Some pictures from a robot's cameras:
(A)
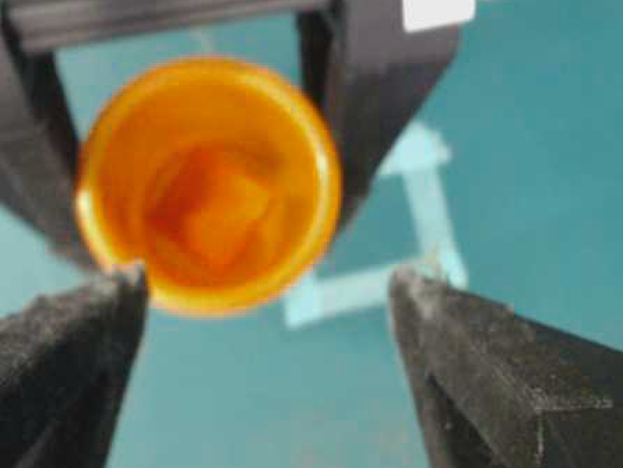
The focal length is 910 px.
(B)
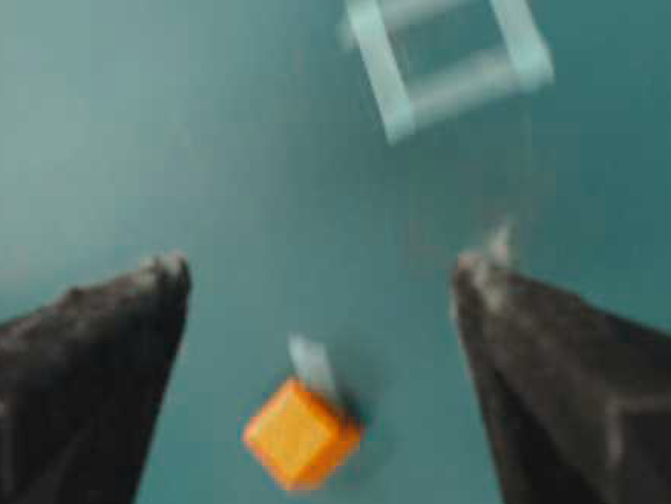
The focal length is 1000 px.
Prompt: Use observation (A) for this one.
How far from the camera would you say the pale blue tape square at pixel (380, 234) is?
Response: About 0.298 m.

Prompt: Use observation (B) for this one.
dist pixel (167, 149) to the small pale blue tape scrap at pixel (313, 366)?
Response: roughly 0.101 m

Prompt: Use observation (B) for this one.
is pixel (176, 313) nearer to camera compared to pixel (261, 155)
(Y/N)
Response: Y

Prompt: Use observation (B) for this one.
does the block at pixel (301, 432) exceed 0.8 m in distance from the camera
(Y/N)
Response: N

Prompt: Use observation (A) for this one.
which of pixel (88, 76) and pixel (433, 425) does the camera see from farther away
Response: Pixel (88, 76), it's more distant.

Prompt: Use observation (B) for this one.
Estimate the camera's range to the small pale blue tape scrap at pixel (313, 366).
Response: It's about 0.350 m away.

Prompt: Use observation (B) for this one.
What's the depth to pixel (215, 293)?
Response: 0.373 m from the camera.

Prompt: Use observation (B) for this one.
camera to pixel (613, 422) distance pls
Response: Somewhere near 0.089 m.

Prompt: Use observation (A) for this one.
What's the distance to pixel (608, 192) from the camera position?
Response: Maybe 0.304 m.

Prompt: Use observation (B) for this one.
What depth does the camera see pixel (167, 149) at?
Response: 0.379 m.

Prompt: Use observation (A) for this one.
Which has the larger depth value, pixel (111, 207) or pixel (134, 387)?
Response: It's pixel (134, 387).

